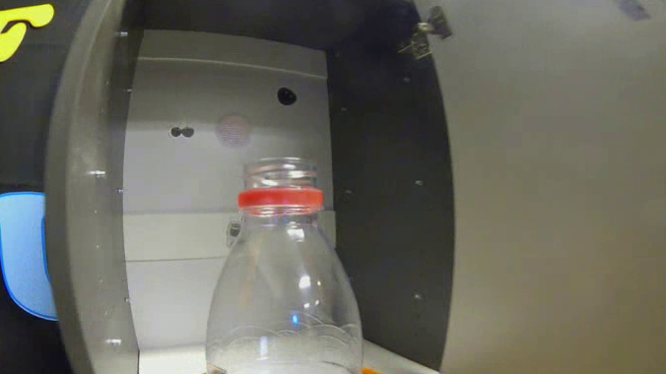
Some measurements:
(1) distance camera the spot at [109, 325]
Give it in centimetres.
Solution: 19.2 centimeters
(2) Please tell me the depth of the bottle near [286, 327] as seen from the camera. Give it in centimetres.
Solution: 8.7 centimeters
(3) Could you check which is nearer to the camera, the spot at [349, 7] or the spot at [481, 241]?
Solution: The spot at [481, 241]
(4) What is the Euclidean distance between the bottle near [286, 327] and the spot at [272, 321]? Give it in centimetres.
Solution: 0.5 centimeters
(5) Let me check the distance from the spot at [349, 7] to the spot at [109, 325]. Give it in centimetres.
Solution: 55.2 centimeters
